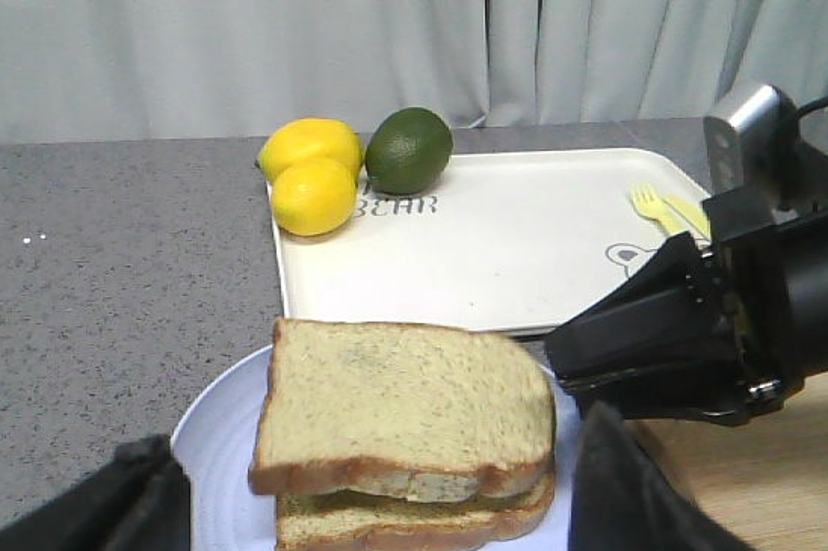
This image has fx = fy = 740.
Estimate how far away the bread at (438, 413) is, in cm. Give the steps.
Real span ≈ 13.9 cm
Edge pixels: (265, 404), (555, 420)
Span in pixels = √((555 - 265)² + (420 - 404)²) = 290 px
Depth = focal length · real span / span in pixels = 740 · 13.9 / 290 = 35.5 cm
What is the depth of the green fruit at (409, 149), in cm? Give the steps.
Real span ≈ 7.1 cm
Edge pixels: (409, 107), (409, 193)
Span in pixels = 193 - 107 = 86 px
Depth = focal length · real span / span in pixels = 740 · 7.1 / 86 = 61.1 cm
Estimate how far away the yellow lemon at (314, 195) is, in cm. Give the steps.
Real span ≈ 6.5 cm
Edge pixels: (273, 204), (356, 188)
Span in pixels = √((356 - 273)² + (204 - 188)²) = 85 px
Depth = focal length · real span / span in pixels = 740 · 6.5 / 85 = 56.6 cm
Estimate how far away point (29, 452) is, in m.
0.394
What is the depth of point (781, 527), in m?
0.356
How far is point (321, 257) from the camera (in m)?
0.555
